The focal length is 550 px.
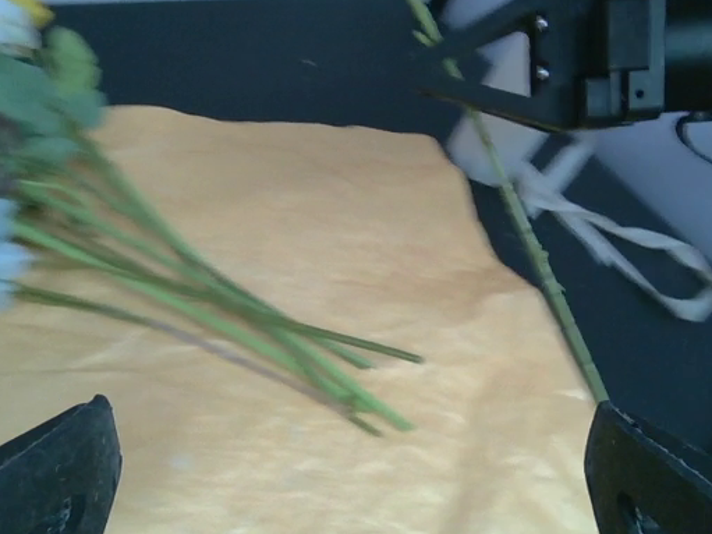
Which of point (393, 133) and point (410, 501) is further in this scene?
point (393, 133)

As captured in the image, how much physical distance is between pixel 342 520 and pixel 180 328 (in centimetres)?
16.5

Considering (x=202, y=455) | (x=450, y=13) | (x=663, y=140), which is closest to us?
(x=202, y=455)

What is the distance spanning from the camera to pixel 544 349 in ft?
1.52

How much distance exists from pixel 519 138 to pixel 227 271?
0.33 m

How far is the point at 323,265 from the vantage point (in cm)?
45.6

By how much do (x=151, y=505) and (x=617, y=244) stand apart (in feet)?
1.79

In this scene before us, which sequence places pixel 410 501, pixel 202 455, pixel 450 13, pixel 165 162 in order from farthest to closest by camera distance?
pixel 450 13
pixel 165 162
pixel 410 501
pixel 202 455

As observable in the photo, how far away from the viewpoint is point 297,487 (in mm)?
344

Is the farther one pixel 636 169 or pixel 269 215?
pixel 636 169

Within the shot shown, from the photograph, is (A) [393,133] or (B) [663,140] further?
(B) [663,140]

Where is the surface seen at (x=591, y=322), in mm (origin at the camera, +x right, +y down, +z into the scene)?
(227, 54, 532)

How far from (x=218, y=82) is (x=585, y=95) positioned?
16.99 inches

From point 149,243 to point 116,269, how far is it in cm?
5.1

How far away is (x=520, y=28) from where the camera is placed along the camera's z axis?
0.24m

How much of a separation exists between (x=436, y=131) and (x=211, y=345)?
392 millimetres

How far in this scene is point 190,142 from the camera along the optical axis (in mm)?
487

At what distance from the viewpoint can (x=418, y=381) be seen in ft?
1.37

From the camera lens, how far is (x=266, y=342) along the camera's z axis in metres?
0.39

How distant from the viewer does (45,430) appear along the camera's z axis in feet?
0.26

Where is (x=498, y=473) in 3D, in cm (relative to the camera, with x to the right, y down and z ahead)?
(10.0, 14.6, 39.2)

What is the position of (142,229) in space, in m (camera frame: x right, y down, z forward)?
(-0.163, -0.029, 0.416)

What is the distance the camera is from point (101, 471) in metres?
0.09
